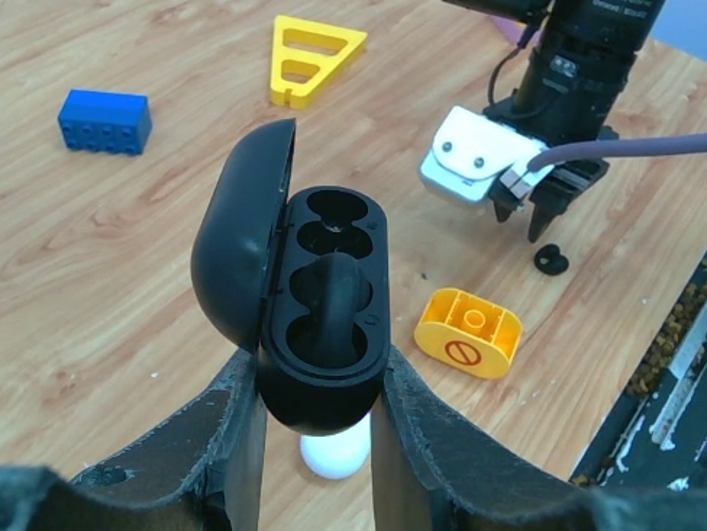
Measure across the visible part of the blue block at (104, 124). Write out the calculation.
Physical size ≈ 4.7 cm
Edges: (102, 152), (107, 94)
Size in the image = √((107 - 102)² + (152 - 94)²) = 58 px
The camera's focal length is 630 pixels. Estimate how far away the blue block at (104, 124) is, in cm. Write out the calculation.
Depth = focal length · physical size / size in the image = 630 · 4.7 / 58 = 51.1 cm
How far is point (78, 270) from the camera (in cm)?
44.4
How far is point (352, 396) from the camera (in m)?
0.107
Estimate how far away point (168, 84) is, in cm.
57.9
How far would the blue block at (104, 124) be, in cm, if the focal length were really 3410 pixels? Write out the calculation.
Depth = focal length · physical size / size in the image = 3410 · 4.7 / 58 = 276.3 cm
